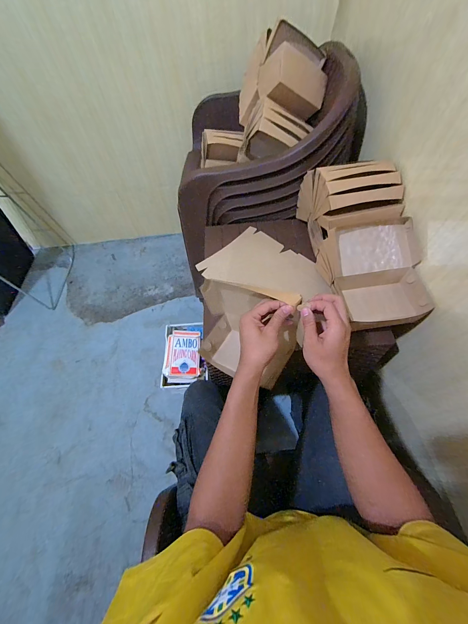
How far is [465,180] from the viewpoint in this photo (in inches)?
17.92

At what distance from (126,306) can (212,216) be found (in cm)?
85.1

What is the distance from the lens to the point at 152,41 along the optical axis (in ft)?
3.13

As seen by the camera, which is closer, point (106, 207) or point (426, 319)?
point (426, 319)

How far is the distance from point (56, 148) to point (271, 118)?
1211mm

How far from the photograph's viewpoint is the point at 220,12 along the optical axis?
3.014ft

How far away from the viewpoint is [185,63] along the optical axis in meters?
1.02

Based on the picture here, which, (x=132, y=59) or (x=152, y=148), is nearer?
(x=132, y=59)

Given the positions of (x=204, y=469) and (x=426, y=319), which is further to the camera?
(x=426, y=319)

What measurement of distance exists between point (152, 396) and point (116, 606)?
3.018 ft

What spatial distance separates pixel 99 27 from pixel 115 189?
683 mm

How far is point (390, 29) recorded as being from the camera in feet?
2.06

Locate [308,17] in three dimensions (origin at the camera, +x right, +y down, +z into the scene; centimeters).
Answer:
(26.7, -106.1, 91.3)

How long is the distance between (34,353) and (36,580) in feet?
3.15

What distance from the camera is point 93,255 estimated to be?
1.68 meters

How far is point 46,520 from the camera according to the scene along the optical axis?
0.97m

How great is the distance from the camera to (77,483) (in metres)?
1.03

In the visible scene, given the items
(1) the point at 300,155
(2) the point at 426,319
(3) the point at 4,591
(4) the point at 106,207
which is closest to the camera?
(2) the point at 426,319

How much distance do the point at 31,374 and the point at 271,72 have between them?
1.66 meters

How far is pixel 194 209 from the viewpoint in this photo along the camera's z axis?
0.85 metres

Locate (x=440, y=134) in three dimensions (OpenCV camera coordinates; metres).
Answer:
(0.405, -0.348, 0.498)

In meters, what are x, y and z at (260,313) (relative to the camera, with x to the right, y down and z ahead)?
(0.045, 0.003, 0.434)

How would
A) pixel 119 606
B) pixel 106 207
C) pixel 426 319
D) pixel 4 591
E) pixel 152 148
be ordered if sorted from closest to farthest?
pixel 119 606
pixel 426 319
pixel 4 591
pixel 152 148
pixel 106 207
